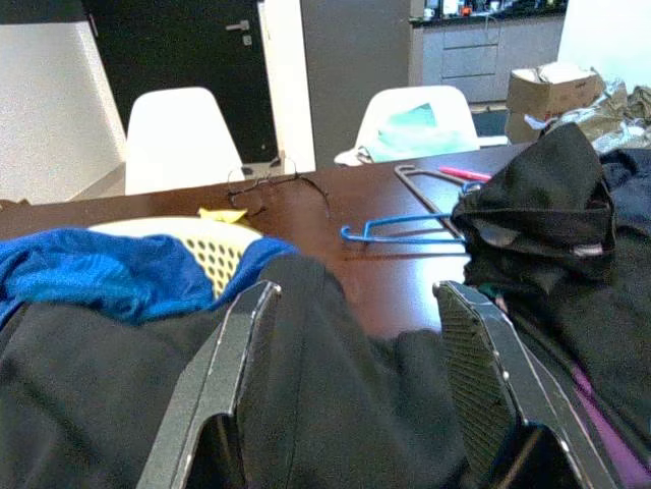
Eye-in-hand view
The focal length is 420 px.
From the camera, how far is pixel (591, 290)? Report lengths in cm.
28.9 cm
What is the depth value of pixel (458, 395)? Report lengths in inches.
3.7 in
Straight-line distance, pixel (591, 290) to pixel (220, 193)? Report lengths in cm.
54.4 cm
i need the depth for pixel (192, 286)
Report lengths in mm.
334 mm
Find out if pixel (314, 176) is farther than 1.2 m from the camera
Nope
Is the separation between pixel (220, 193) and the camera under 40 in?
Yep
